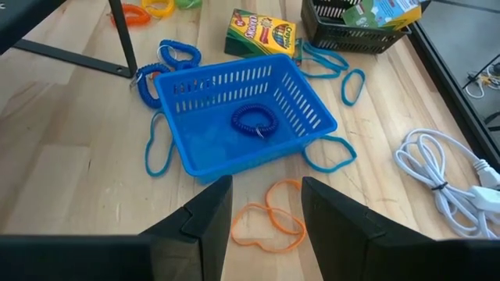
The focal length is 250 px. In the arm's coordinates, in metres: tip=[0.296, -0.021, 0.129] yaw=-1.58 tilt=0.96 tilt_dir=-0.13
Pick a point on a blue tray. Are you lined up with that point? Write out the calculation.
Blue tray: at (233, 148)
Spot straight below the gripper: (233, 250)
Offset right in the picture ≈ -0.003 m
Offset up in the picture ≈ 0.103 m
Picture right, in the arm's axes = (cos(yaw), sin(yaw)) = (cos(-1.58), sin(-1.58)) = (-0.009, -1.000)
Picture up, in the arm's axes = (-sin(yaw), cos(yaw)) = (1.000, -0.009)
Move = offset right × picture right + offset up × picture up = -0.003 × (-0.009, -1.000) + 0.103 × (1.000, -0.009) = (0.103, 0.002) m
Target = tip + move = (0.296, -0.021) + (0.103, 0.002) = (0.399, -0.019) m
Distance to move = √(0.103² + 0.002²) = 0.103 m
Lined up (within 0.02 m)? 0.103 ≥ 0.02, so no
